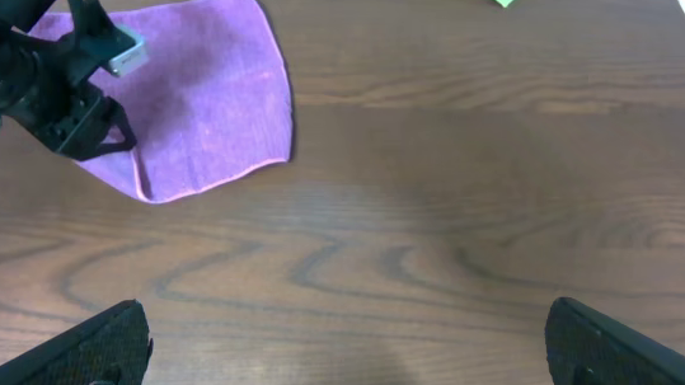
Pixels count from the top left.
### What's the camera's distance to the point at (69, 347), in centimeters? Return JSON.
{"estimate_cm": 7.0}

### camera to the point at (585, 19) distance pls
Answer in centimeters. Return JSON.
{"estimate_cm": 59.9}

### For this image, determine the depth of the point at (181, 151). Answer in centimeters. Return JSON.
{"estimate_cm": 47.2}

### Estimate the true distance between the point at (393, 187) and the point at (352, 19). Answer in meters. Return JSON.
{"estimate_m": 0.265}

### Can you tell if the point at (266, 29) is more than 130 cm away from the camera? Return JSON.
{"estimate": false}

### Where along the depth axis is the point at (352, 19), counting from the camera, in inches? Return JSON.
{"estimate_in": 22.7}

